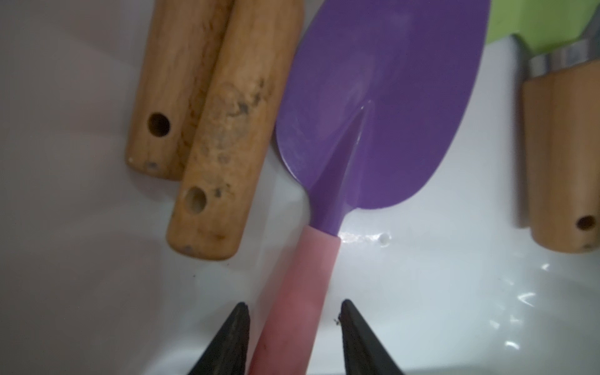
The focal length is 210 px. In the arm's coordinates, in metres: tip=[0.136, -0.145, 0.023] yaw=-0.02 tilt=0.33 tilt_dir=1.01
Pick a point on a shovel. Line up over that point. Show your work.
Shovel: pixel (383, 113)
Where the gripper would land: (294, 310)
Offset right in the image: about 0.036 m
Offset up in the image: about 0.081 m
Image right, in the arm's axes = (cos(yaw), sin(yaw)) = (cos(-0.02), sin(-0.02)) = (1.000, -0.020)
Image up, in the arm's axes = (-sin(yaw), cos(yaw)) = (0.020, 1.000)
Move = offset right * image right + offset up * image up = 0.036 * (1.000, -0.020) + 0.081 * (0.020, 1.000) = (0.038, 0.080) m
Target = tip + move = (0.136, -0.145) + (0.038, 0.080) = (0.174, -0.065) m
Distance to move = sqrt(0.038^2 + 0.080^2) = 0.089 m
Lined up to begin with (within 0.02 m)? 0.089 >= 0.02, so no
